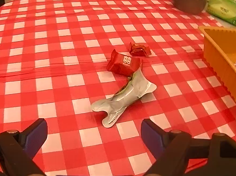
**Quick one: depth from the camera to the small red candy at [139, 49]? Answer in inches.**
It's about 16 in away.

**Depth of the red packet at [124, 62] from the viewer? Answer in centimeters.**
The red packet at [124, 62] sits about 35 cm away.

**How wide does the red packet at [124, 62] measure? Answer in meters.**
I'd say 0.04 m.

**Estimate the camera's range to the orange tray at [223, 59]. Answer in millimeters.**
Somewhere near 336 mm.

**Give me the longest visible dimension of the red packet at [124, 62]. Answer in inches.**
That's around 2 in.

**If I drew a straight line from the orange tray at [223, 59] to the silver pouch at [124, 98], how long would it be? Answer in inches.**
Straight line: 9 in.

